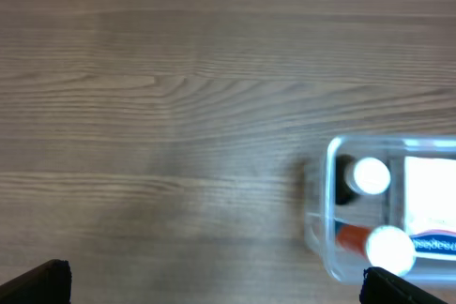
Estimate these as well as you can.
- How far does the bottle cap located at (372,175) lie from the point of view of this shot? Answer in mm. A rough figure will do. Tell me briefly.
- The depth is 252 mm.
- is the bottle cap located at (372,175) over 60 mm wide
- No.
